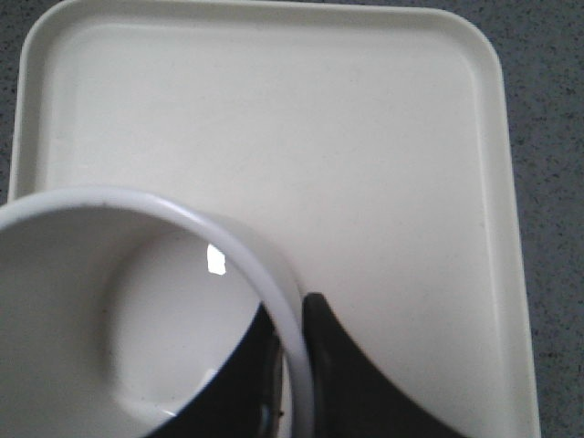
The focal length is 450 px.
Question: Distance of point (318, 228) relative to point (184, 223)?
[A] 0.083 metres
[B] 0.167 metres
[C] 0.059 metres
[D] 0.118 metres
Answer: [D] 0.118 metres

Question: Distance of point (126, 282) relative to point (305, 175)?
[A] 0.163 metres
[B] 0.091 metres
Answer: [B] 0.091 metres

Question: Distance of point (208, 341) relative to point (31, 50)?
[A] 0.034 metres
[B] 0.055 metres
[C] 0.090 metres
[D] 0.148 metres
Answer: [D] 0.148 metres

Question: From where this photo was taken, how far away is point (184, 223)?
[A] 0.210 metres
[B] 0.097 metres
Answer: [B] 0.097 metres

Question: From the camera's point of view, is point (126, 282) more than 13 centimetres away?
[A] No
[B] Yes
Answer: [B] Yes

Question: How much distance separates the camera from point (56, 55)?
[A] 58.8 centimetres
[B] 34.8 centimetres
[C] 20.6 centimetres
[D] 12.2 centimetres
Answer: [C] 20.6 centimetres

